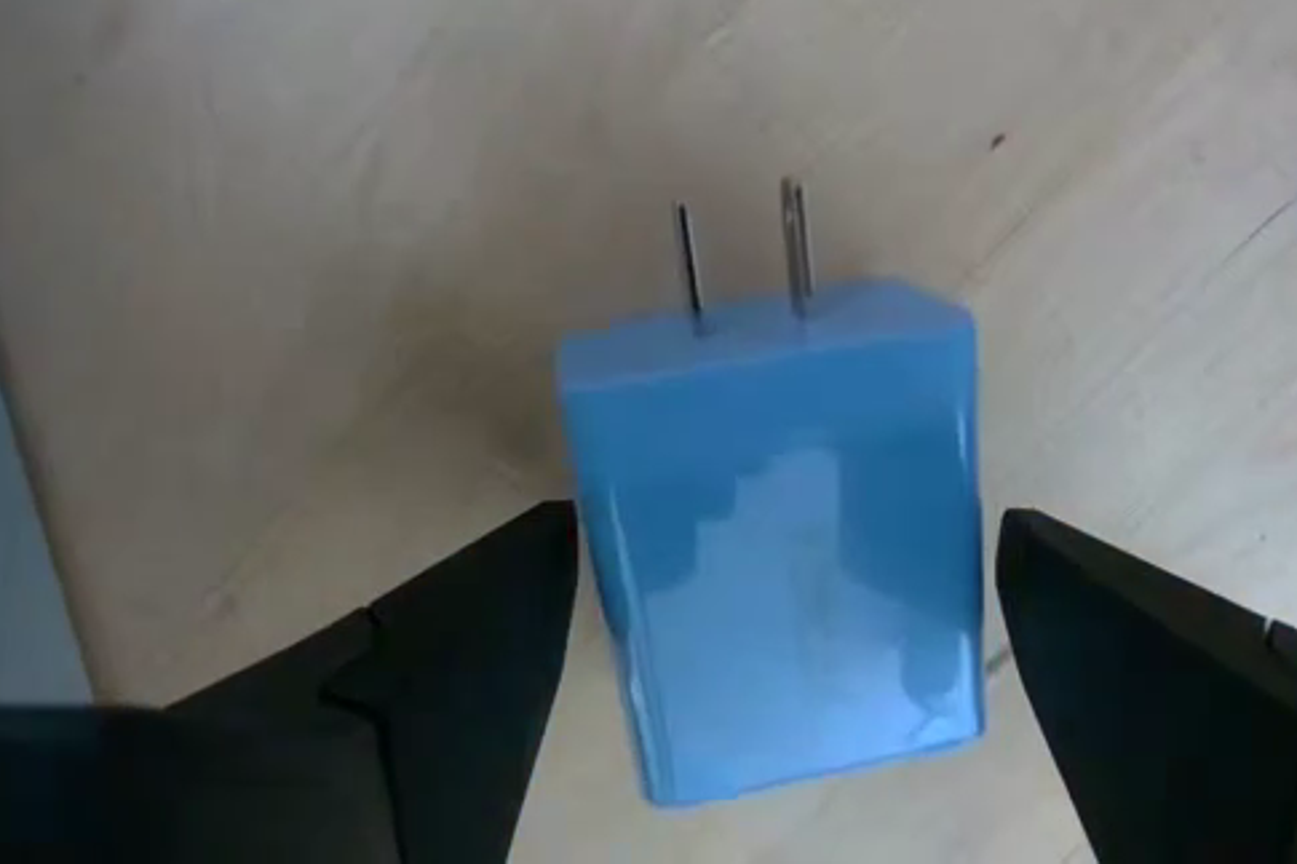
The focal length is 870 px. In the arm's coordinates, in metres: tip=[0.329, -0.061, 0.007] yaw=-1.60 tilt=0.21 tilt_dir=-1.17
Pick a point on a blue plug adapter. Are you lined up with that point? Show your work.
Blue plug adapter: at (774, 530)
Where the gripper would land: (783, 542)
Error right in the image ≈ -0.005 m
Error up in the image ≈ 0.009 m
Image right, in the arm's axes = (cos(yaw), sin(yaw)) = (cos(-1.60), sin(-1.60)) = (-0.029, -1.000)
Image up, in the arm's axes = (-sin(yaw), cos(yaw)) = (1.000, -0.029)
Move = error right · image right + error up · image up = -0.005 · (-0.029, -1.000) + 0.009 · (1.000, -0.029) = (0.009, 0.005) m
Target = tip + move = (0.329, -0.061) + (0.009, 0.005) = (0.338, -0.056) m
Distance to move = √(0.009² + 0.005²) = 0.010 m
Lined up (within 0.02 m)? 0.010 < 0.02, so yes
